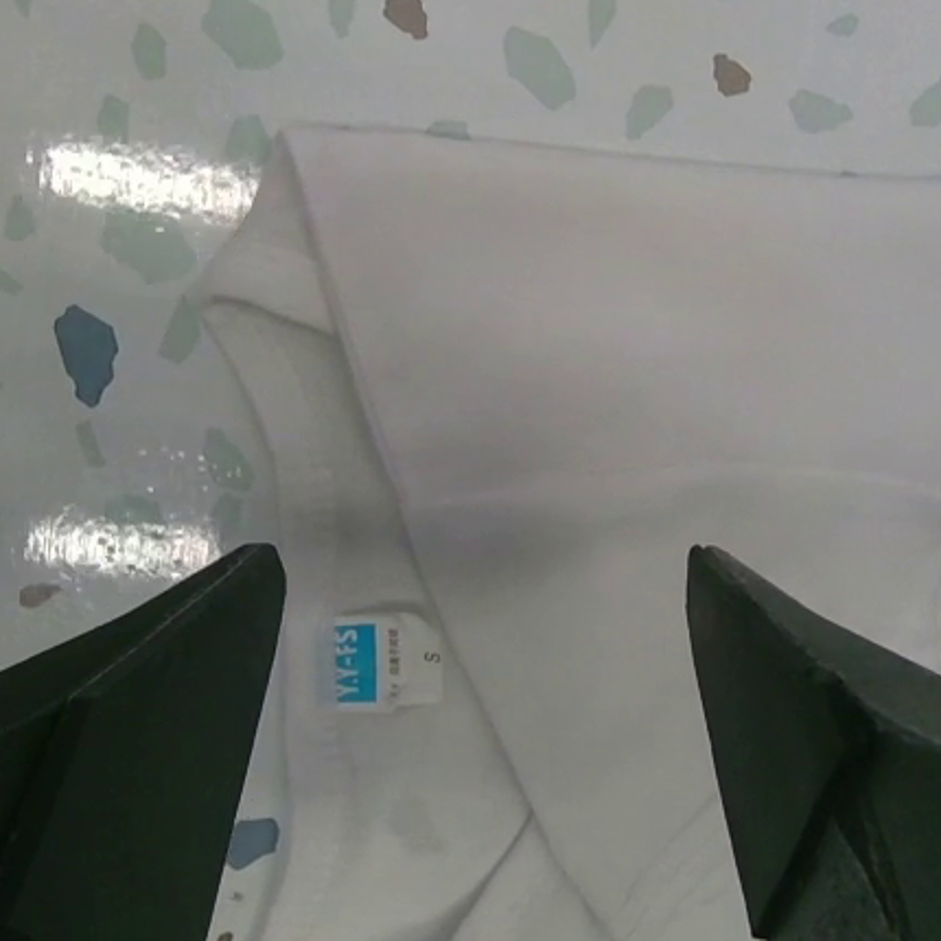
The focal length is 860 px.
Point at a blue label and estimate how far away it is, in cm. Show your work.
Location: (355, 640)
Endpoints: (356, 624), (356, 703)
Span in the image = 703 − 624 = 79 px
True span ≈ 2.0 cm
Depth = focal length × true span / span in the image = 860 × 2.0 / 79 = 21.8 cm
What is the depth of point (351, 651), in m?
0.207
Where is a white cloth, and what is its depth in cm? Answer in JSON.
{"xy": [920, 395], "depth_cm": 22.8}
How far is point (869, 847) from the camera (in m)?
0.072
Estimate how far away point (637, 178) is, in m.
0.206
